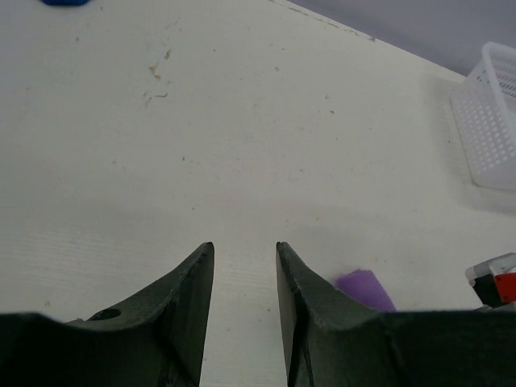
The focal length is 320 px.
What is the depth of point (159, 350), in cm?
6.4
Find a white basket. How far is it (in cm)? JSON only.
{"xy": [484, 100], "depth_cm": 51.9}
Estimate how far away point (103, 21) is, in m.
0.40
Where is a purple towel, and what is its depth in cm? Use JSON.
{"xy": [360, 285], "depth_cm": 37.2}
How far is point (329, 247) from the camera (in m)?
0.41
